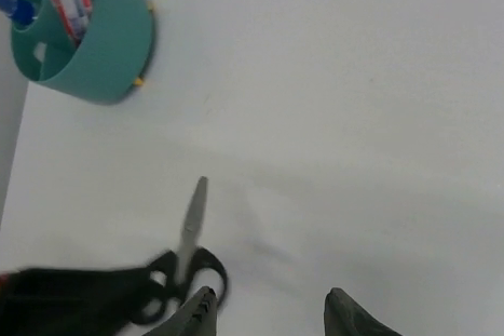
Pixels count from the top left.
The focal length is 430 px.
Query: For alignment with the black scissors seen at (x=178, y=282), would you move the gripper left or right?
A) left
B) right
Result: A
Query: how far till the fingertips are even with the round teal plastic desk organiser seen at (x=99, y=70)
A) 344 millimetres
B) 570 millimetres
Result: A
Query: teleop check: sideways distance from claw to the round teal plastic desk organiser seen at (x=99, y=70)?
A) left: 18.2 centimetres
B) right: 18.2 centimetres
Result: A
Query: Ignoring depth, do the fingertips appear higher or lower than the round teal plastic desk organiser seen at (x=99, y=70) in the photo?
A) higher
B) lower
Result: B
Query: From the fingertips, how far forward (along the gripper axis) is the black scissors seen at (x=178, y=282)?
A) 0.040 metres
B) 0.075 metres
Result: B
